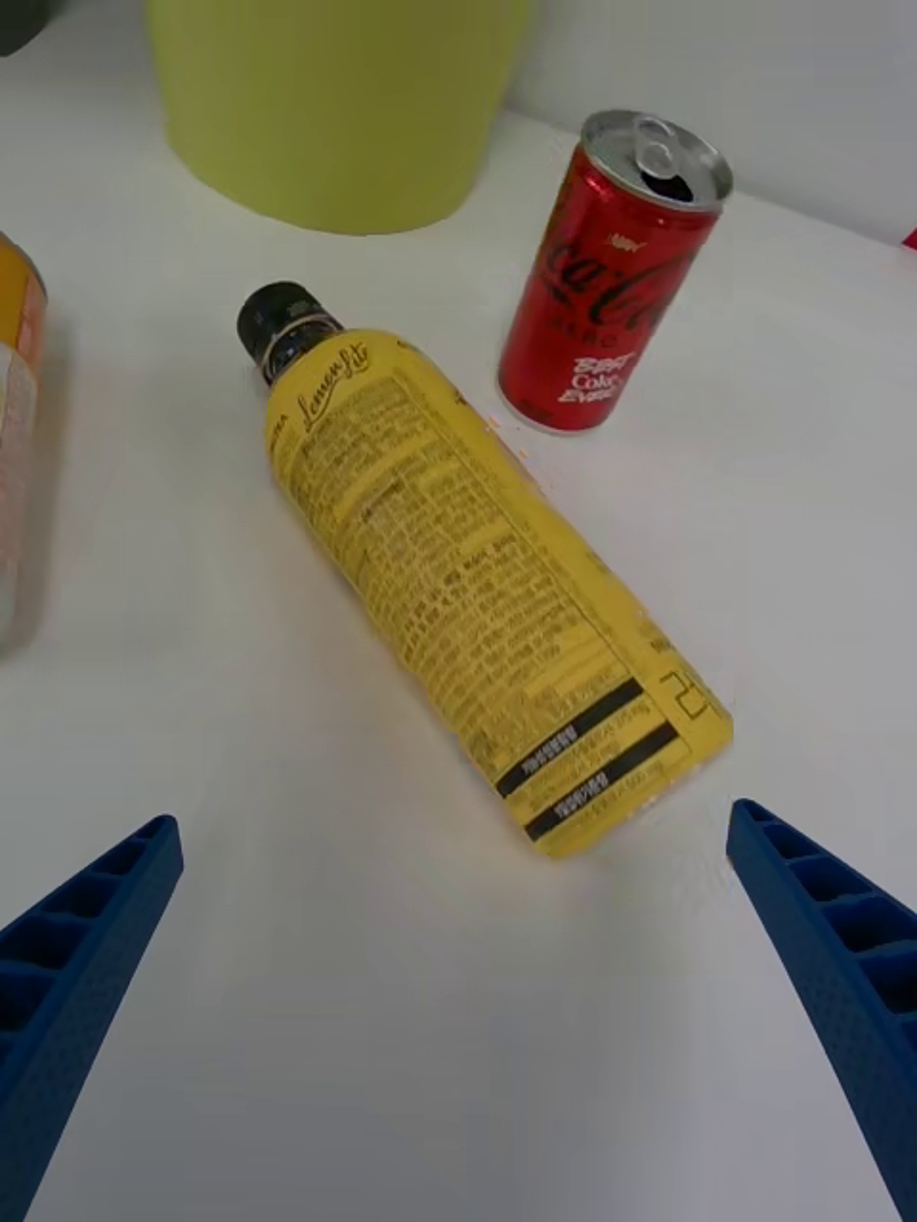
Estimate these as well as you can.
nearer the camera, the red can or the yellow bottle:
The yellow bottle
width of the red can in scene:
5.0 cm
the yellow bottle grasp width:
6.2 cm
